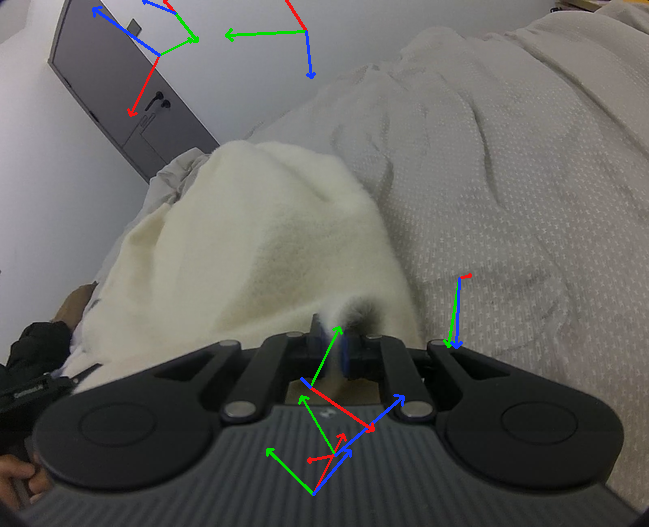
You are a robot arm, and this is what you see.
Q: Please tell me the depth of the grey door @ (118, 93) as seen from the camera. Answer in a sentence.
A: The grey door @ (118, 93) lies at roughly 53.2 inches from the camera.
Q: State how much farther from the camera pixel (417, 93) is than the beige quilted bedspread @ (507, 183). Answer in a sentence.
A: The camera's distance to pixel (417, 93) is greater than its distance to the beige quilted bedspread @ (507, 183) by 6.6 inches.
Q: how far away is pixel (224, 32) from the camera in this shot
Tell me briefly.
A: The depth at pixel (224, 32) is 38.2 inches.
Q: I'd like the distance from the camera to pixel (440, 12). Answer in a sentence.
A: The estimated depth of pixel (440, 12) from the camera is 27.1 inches.
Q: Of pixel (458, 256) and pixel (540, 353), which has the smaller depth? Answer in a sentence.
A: Out of pixel (458, 256) and pixel (540, 353), closest to the camera is pixel (540, 353).
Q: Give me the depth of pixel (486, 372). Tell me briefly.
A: The camera is separated from pixel (486, 372) by 2.9 inches.
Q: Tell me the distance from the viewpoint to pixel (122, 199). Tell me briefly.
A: Pixel (122, 199) lies at roughly 70.8 inches from the camera.
